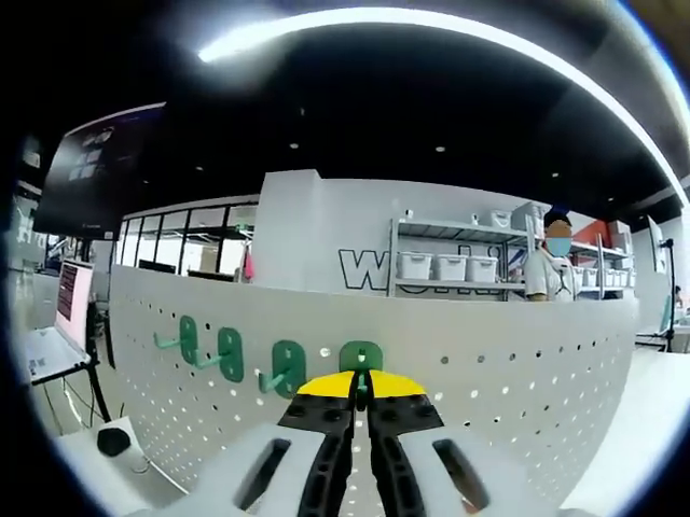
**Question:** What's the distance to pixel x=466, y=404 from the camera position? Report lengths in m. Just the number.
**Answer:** 0.12

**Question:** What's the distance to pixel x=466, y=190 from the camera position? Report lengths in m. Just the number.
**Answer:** 2.66

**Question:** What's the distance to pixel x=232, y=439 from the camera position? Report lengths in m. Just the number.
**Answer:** 0.14

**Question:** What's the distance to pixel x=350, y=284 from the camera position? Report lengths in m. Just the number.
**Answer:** 2.65

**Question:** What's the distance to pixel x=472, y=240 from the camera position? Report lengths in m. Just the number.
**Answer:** 2.51

